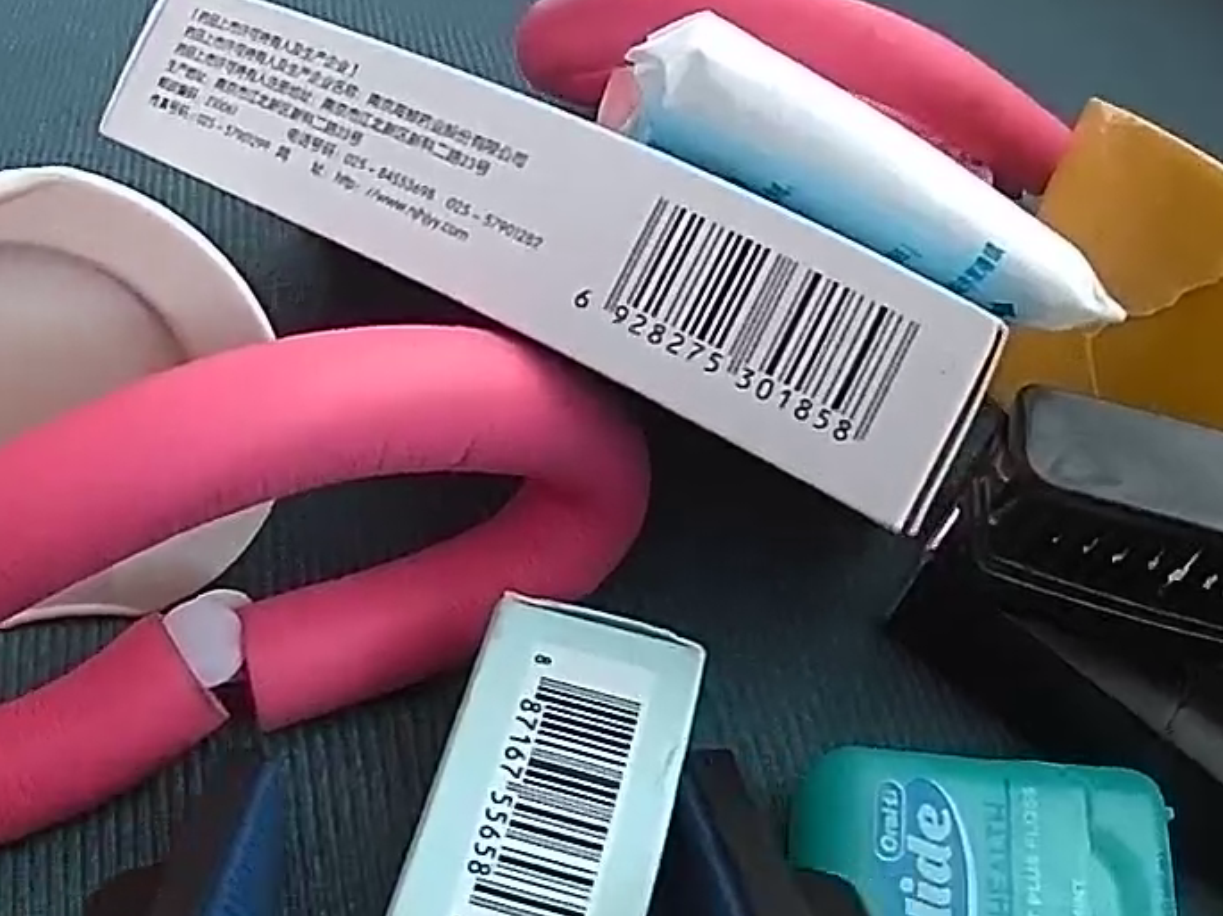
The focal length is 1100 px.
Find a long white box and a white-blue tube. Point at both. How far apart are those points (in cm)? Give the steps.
Long white box: pixel (574, 220), depth ≈ 11.0 cm
White-blue tube: pixel (841, 149), depth ≈ 10.7 cm
Offset in the image plane ≈ 3.0 cm
Depth offset = 11.0 - 10.7 = 0.3 cm
Distance = sqrt(offset in the image plane^2 + depth offset^2) = sqrt(3.0^2 + 0.3^2) = 3.0 cm
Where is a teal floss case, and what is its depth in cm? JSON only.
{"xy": [1002, 890], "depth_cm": 10.6}
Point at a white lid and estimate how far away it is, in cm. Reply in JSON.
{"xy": [2, 345], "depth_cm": 11.8}
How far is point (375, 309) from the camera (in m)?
0.174
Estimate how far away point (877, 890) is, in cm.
10.7
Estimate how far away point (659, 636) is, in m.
0.116
